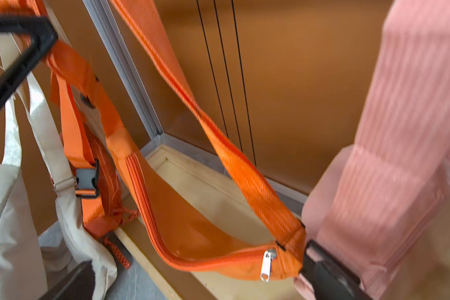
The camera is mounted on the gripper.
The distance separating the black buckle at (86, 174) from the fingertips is 0.355 metres.
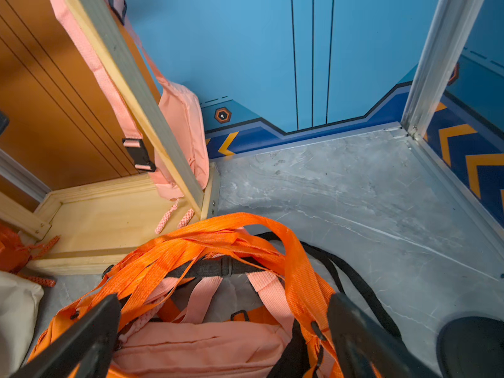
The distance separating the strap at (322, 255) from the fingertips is 0.325 metres.
